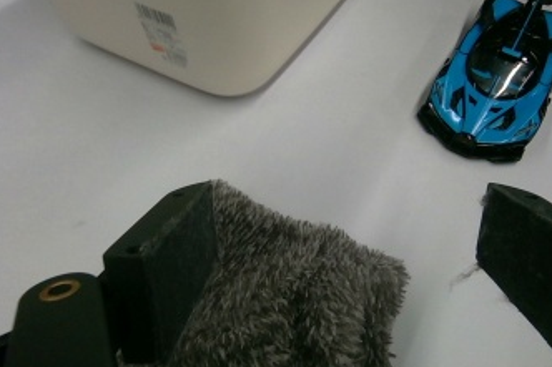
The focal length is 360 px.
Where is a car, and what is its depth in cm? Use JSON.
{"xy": [483, 108], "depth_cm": 21.5}
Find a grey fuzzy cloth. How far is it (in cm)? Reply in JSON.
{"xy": [296, 308], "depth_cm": 13.9}
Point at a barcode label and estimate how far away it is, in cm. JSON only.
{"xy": [150, 14], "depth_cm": 19.2}
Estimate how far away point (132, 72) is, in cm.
25.4
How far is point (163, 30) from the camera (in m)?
0.20
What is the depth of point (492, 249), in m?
0.10
